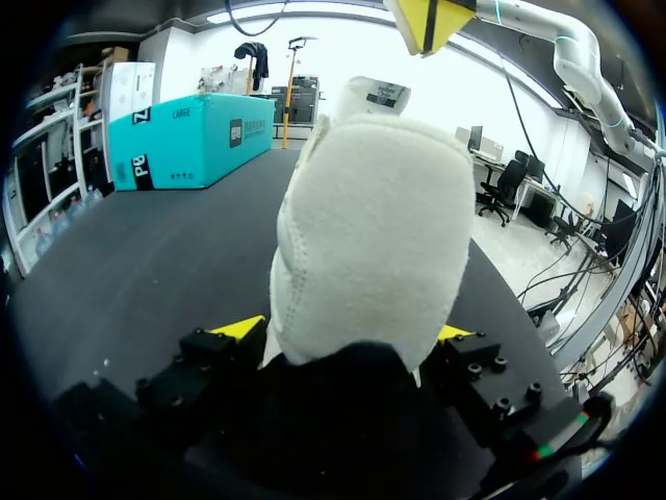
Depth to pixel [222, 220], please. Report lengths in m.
approx. 0.228 meters
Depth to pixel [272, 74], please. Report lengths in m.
approx. 2.097 meters
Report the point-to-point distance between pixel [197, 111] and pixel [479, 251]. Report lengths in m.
approx. 0.442 meters
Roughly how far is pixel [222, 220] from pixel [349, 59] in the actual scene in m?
approx. 3.080 meters
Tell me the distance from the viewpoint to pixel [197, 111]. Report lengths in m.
approx. 0.228 meters
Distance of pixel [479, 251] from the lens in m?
approx. 0.245 meters
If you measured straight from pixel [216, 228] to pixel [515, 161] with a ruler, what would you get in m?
approx. 3.115 meters
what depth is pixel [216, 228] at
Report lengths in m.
approx. 0.212 meters
